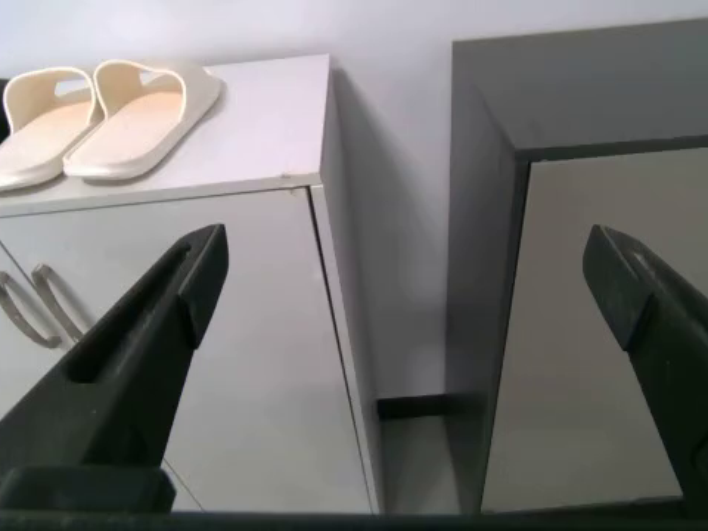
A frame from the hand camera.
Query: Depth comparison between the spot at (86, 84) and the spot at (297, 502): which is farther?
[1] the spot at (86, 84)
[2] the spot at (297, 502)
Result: [2]
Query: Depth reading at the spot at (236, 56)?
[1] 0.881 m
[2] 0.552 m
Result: [2]
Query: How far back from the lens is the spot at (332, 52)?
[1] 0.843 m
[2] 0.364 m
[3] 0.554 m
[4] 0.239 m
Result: [3]
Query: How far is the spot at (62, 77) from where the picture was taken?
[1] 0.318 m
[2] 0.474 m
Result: [2]
